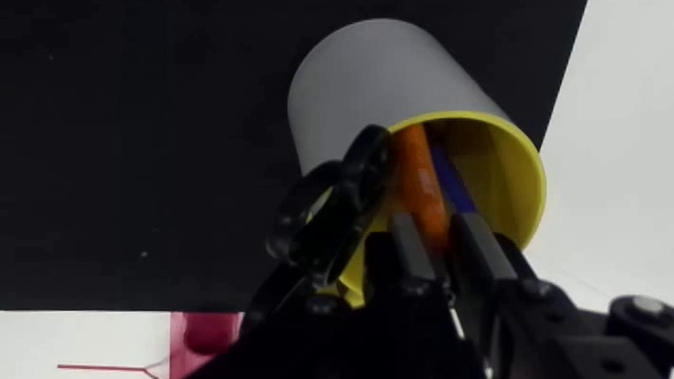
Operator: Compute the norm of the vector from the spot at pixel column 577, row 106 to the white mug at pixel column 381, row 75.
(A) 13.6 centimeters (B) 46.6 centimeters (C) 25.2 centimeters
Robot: A
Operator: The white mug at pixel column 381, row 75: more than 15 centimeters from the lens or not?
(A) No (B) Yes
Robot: B
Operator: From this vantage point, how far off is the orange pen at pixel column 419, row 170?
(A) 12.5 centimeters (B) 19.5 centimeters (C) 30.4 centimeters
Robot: B
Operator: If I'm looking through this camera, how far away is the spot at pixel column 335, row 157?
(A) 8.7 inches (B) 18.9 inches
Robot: A
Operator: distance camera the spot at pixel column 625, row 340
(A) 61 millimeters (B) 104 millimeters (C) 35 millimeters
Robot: B
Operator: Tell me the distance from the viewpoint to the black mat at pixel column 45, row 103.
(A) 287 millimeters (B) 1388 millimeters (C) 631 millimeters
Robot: A
